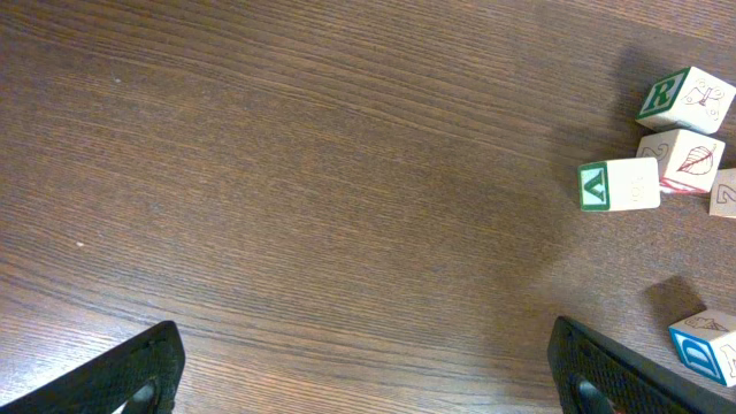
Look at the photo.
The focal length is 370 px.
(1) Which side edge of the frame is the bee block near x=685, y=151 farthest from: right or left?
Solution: Left.
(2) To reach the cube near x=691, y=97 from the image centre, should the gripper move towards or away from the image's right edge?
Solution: Towards.
